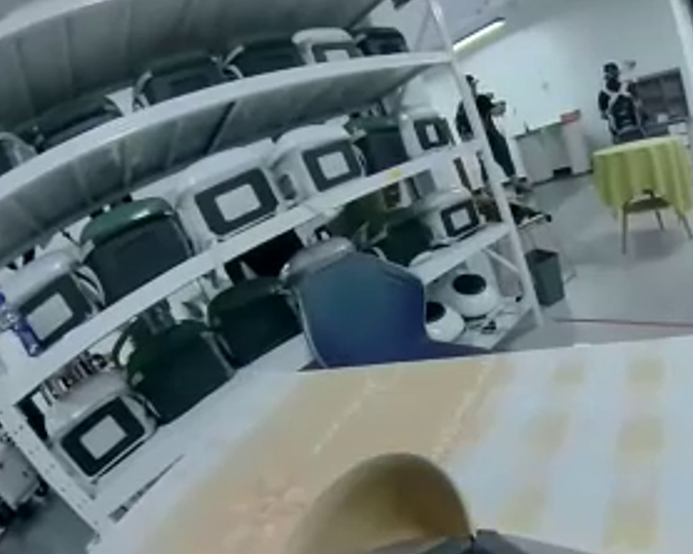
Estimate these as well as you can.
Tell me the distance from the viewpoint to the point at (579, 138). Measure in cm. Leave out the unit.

421.8

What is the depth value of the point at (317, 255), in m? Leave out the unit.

1.527

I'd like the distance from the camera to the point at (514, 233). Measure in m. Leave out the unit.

1.765

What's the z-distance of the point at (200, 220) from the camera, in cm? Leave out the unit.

115.1

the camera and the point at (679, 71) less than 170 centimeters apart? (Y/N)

N.

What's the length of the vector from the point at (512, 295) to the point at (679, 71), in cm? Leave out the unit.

393.7

